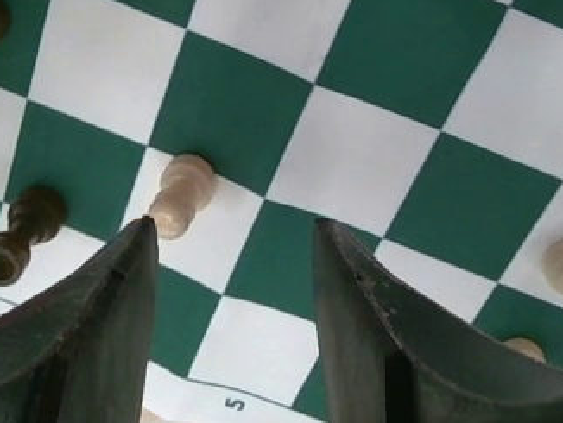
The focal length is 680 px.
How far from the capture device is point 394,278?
110mm

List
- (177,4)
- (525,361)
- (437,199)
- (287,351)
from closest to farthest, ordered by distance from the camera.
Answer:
1. (525,361)
2. (177,4)
3. (437,199)
4. (287,351)

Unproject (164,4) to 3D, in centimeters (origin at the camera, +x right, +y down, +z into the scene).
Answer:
(-3.1, -5.4, 17.2)

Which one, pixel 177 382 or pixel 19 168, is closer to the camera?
pixel 19 168

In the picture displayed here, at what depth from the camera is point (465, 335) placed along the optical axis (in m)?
0.088

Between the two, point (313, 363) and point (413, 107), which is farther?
point (313, 363)

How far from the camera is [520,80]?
17.5 cm

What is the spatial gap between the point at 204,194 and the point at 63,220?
49 millimetres

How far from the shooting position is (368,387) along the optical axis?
87mm

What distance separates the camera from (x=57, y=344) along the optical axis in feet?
0.264

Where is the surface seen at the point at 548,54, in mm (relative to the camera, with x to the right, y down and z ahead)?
(68, -40, 171)

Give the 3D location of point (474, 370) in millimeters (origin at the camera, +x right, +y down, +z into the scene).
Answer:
(20, 17, 75)

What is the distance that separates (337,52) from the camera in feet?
0.572

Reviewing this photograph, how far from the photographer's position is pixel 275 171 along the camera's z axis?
193mm

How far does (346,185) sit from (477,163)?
0.036 meters

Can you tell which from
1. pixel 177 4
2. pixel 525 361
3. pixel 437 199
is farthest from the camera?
pixel 437 199

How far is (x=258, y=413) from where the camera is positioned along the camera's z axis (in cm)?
24.1

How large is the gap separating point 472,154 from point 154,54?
0.298 feet

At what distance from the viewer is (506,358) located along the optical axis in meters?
0.081

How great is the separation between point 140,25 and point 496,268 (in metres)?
0.124

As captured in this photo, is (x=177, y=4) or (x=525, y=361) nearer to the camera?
(x=525, y=361)

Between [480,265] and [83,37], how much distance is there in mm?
131

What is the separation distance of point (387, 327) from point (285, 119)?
0.340ft
